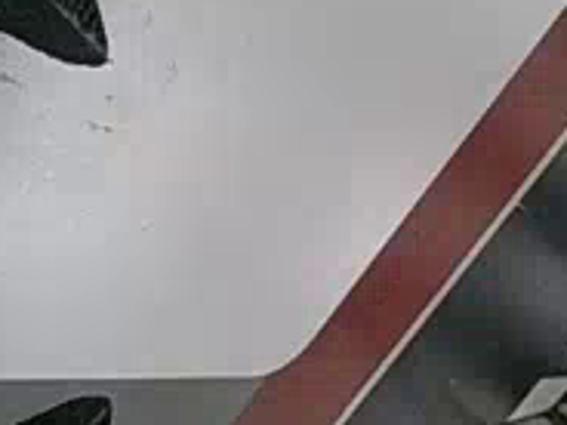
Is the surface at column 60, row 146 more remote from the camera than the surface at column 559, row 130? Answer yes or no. No.
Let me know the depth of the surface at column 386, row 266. 2.48 m.
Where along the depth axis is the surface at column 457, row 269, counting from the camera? 2.97 m.
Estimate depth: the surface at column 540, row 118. 2.56 m.
